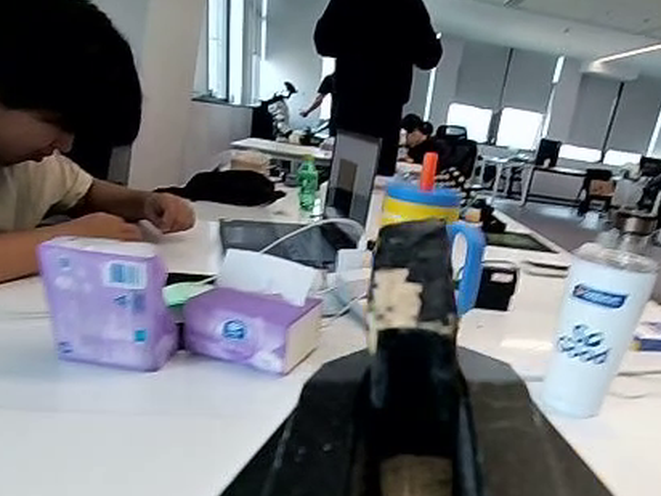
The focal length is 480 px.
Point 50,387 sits forty-seven centimetres from the camera.
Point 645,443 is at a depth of forty-three centimetres.
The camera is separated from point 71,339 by fifty-one centimetres.
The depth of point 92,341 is fifty-one centimetres.
